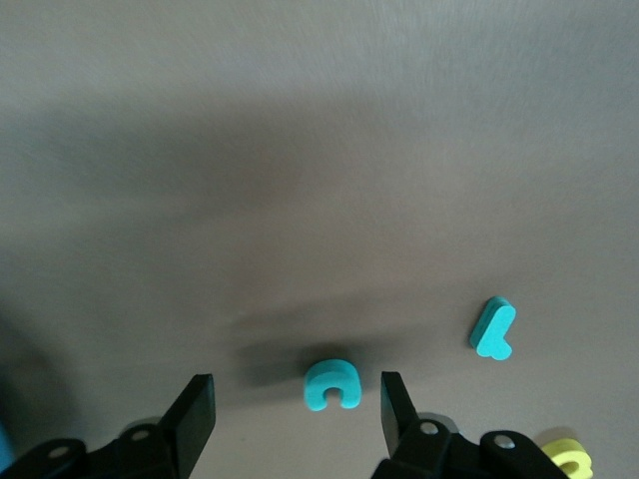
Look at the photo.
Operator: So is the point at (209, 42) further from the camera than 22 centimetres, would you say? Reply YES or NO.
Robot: NO
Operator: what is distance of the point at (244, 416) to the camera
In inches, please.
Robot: Roughly 7.1 inches.
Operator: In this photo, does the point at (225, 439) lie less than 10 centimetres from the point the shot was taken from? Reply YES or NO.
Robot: NO
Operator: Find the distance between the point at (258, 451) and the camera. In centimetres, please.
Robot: Maybe 18.8 centimetres.
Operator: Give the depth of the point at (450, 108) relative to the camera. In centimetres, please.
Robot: The point at (450, 108) sits about 13.4 centimetres away.
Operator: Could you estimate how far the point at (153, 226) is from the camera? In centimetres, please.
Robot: It's 14.3 centimetres away.
